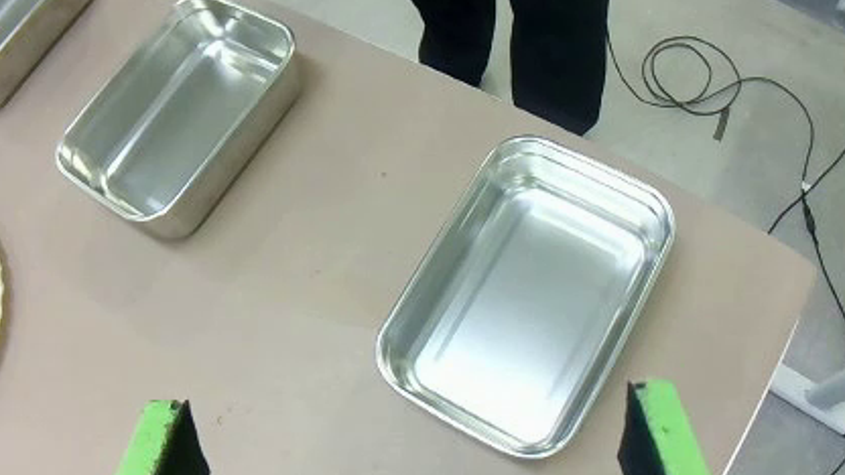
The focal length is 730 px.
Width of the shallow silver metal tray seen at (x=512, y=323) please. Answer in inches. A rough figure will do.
5 inches
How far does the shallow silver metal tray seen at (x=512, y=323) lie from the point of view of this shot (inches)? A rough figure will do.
19 inches
